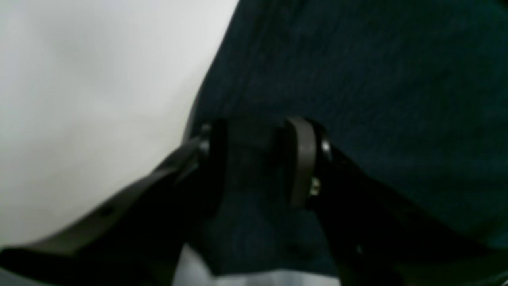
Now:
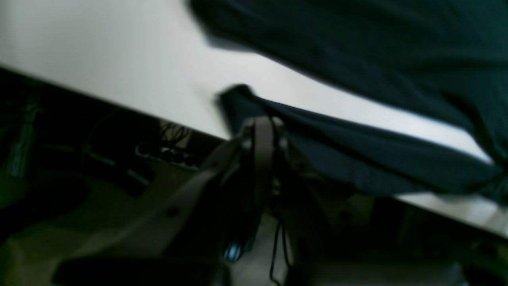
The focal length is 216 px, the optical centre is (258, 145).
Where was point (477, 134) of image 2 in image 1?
out of view
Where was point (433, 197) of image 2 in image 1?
out of view
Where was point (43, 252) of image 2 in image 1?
out of view
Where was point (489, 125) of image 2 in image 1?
out of view
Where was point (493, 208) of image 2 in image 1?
out of view
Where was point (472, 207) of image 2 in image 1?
out of view
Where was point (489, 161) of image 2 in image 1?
out of view
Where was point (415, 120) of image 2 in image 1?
out of view
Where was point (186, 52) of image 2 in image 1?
out of view
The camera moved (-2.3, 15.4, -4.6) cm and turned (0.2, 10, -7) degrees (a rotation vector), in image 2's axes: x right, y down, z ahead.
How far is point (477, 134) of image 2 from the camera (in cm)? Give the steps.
Match in image 1: out of view, so can't triangulate
Depth: about 24.4 cm
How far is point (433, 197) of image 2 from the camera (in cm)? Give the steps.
Match in image 1: out of view, so can't triangulate
Depth: about 24.3 cm
